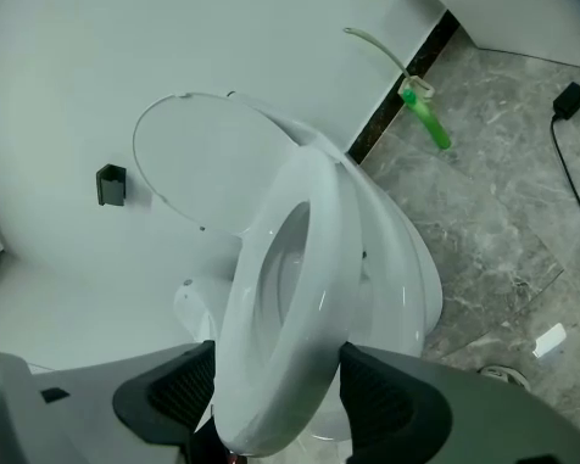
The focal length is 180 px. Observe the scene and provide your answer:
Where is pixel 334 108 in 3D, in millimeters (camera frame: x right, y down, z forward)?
(189, -512, 703)

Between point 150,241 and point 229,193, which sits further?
point 150,241

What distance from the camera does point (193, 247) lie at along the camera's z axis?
1.033 m

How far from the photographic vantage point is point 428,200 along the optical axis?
0.512m

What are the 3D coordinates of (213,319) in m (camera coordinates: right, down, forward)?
(-0.338, 0.388, 0.719)

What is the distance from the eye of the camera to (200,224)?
527mm

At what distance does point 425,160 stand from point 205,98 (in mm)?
675

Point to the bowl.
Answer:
[403, 296]

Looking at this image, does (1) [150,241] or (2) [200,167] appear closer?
(2) [200,167]

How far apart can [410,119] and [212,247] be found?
46.68 inches

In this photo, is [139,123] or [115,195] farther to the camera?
[115,195]

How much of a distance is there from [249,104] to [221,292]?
804 millimetres

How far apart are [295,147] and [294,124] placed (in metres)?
0.060

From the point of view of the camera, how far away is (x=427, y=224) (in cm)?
49.5

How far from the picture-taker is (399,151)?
667 millimetres

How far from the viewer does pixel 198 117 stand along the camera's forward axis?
1.226ft

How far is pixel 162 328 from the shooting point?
1168mm

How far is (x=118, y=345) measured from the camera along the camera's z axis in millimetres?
887
